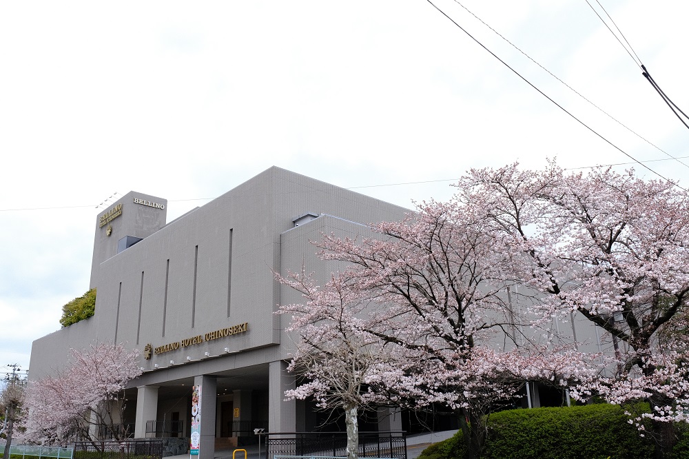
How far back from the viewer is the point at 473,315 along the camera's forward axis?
16609 mm

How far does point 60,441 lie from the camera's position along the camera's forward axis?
37.0 metres

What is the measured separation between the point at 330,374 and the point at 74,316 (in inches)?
1499

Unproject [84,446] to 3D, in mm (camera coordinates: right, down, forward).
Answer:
(-13899, 11617, 31500)

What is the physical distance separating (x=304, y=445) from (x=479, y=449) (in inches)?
329

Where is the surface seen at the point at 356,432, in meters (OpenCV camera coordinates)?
(0.30, 5.11, 14.84)

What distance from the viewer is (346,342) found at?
52.0ft

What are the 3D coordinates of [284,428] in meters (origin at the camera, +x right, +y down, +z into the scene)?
(-2.51, 8.27, 24.52)

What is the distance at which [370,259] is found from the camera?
662 inches

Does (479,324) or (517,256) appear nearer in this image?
(517,256)

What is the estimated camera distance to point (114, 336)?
39.3 m

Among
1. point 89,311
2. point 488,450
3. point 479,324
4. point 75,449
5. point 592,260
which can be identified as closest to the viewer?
point 592,260

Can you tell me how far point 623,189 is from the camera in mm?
14992

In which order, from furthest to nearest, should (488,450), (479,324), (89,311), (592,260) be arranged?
1. (89,311)
2. (479,324)
3. (488,450)
4. (592,260)

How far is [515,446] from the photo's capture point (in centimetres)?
1677

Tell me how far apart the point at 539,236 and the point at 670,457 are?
585 centimetres

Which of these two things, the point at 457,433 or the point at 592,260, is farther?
the point at 457,433

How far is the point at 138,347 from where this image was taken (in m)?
35.8

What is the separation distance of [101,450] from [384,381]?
21266 millimetres

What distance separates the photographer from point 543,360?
13.5 m

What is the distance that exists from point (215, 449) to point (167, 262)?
1130cm

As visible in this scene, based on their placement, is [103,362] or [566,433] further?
[103,362]

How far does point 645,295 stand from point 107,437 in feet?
119
